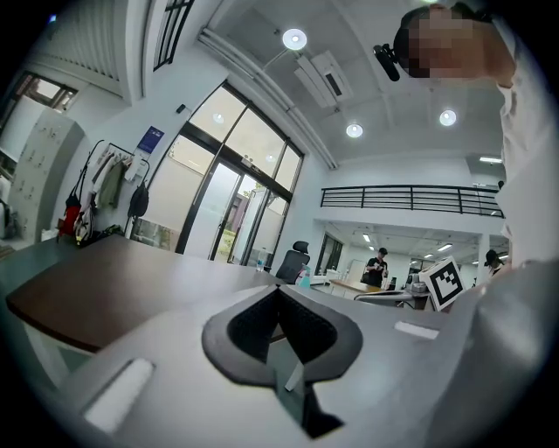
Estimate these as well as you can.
Range to the spot at pixel [360, 241]? Answer: 6.08 m.
Give me the range from the camera to the spot at pixel [323, 286]. Answer: 5.72 m.
depth from camera for the spot at pixel [251, 159] Answer: 3.05 m.
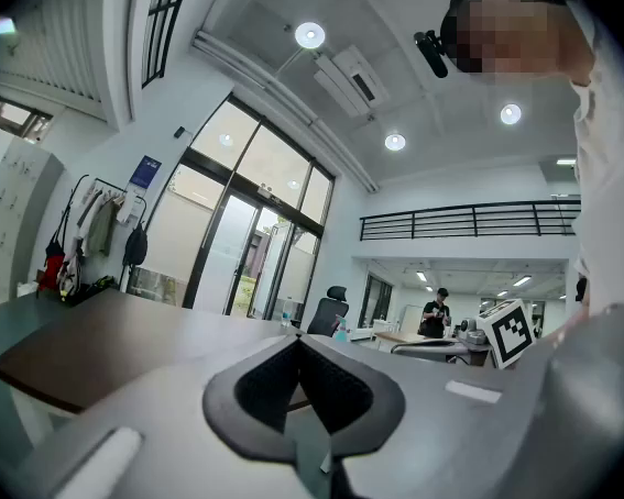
Range to the spot at pixel [153, 297]? Answer: 1.82 m.
Give me the range from the camera to the spot at pixel [205, 273]. Answer: 2.41 m.
depth from camera for the spot at pixel [247, 308] Answer: 3.21 m.
